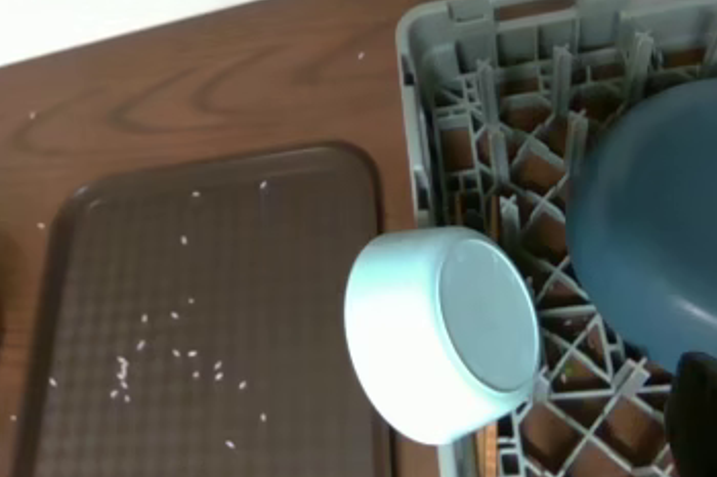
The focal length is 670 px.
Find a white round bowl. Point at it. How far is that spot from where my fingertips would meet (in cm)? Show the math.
Where the fingertips would meet: at (327, 412), depth ≈ 9.5 cm
White round bowl: at (443, 334), depth ≈ 32.1 cm
Ahead = object depth − fingertip depth = 32.1 − 9.5 = 22.6 cm
Right of the fingertips ≈ 5.5 cm
Down from the fingertips ≈ 4.5 cm
Straight-line distance = √(ahead² + right² + down²) = √(22.6² + 5.5² + 4.5²) = 23.7 cm
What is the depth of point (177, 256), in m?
0.569
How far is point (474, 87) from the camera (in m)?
0.539
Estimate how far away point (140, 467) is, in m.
0.499
